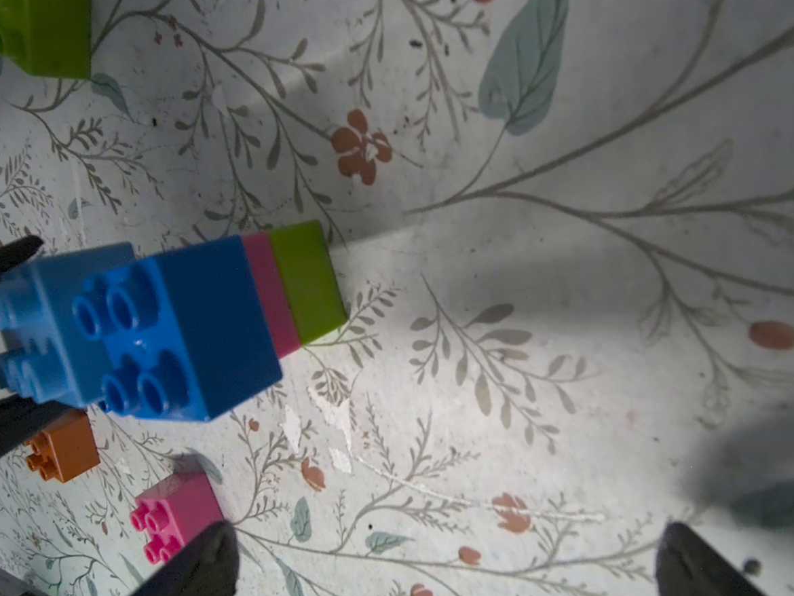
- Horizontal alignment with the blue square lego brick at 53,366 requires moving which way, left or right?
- Looks like left.
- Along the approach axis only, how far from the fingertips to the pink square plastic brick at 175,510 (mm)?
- Around 75 mm to go.
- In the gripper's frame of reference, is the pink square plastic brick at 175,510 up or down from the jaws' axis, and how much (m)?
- Move the gripper 0.085 m down.
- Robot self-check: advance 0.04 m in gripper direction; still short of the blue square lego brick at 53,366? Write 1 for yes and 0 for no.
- 0
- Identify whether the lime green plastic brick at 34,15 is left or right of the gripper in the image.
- The answer is left.
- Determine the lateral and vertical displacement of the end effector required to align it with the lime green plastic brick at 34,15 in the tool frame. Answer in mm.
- Shift 144 mm left and 95 mm up.
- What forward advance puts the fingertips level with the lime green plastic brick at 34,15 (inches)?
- 4.5 in in the pointing direction.
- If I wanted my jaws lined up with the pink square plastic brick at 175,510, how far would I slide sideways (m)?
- Roughly 0.123 m left.
